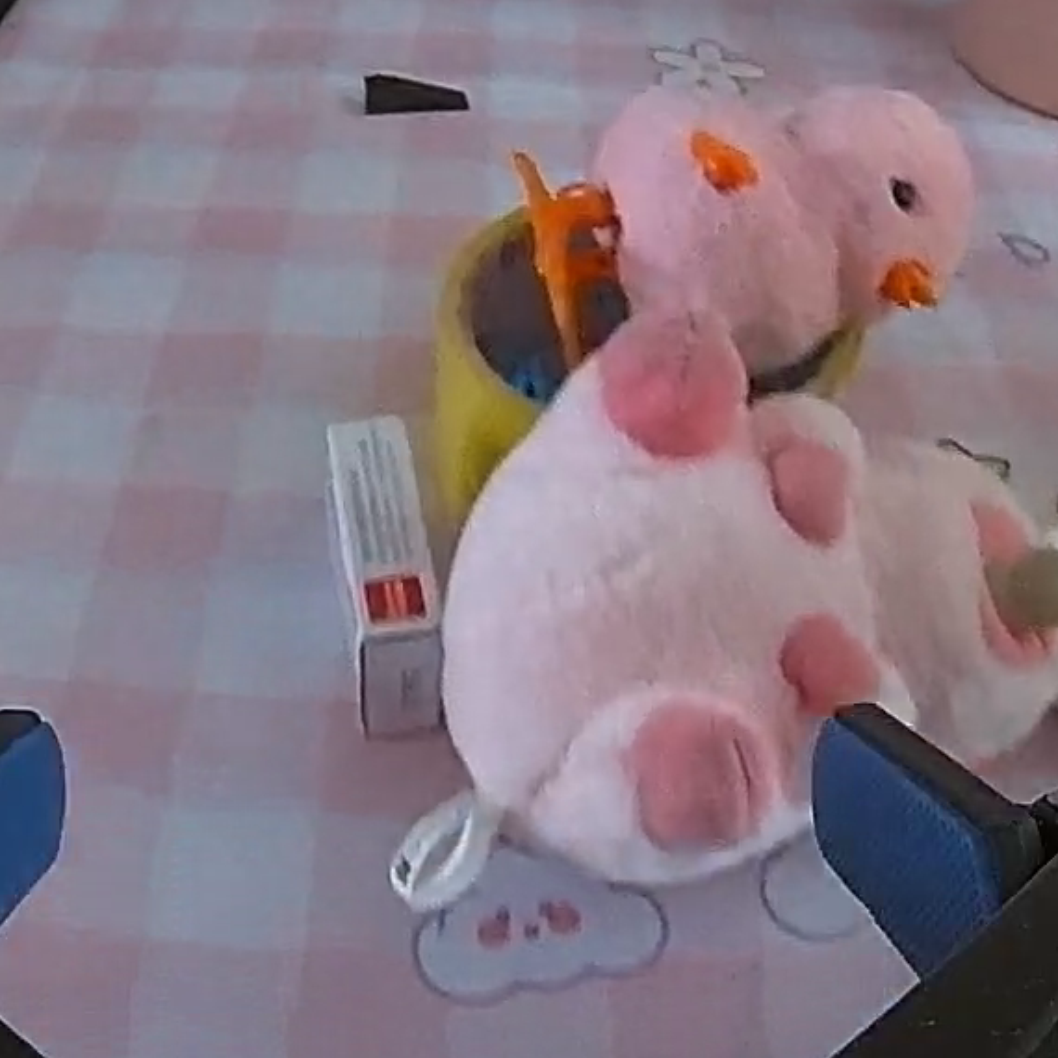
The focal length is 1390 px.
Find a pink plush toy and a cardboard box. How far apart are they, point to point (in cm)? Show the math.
Pink plush toy: pixel (825, 214), depth: about 24.9 cm
Cardboard box: pixel (370, 464), depth: about 26.2 cm
Offset across the image: about 9.6 cm
Depth offset = 26.2 - 24.9 = 1.3 cm
Straight-line distance = sqrt(offset across the image^2 + depth offset^2) = sqrt(9.6^2 + 1.3^2) = 9.7 cm
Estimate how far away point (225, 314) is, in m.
0.339
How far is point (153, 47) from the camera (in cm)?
44.1
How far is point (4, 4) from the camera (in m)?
0.461
